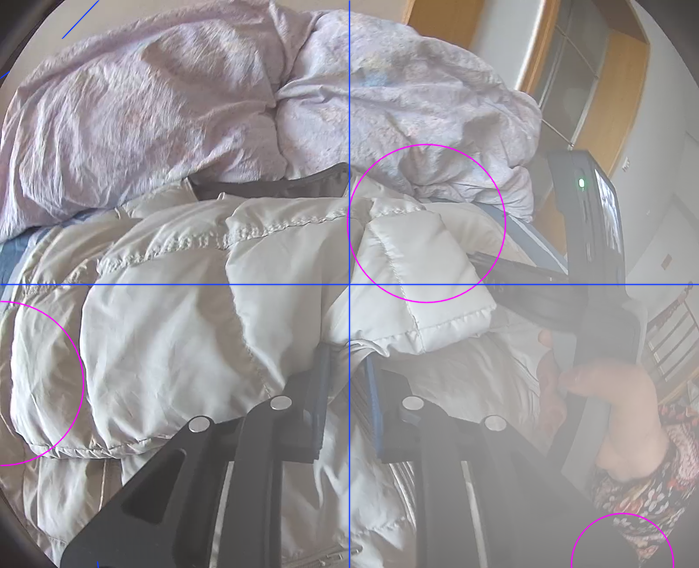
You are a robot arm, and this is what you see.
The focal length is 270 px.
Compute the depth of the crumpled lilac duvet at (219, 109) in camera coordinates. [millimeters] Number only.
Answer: 251
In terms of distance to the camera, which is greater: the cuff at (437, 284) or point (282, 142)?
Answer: point (282, 142)
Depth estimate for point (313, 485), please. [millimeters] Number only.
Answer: 94
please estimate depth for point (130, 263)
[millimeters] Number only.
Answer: 119
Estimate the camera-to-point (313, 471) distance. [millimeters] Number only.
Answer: 99
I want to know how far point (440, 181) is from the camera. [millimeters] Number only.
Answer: 444
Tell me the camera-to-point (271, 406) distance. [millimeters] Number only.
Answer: 74
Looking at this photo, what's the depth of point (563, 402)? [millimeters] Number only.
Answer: 119
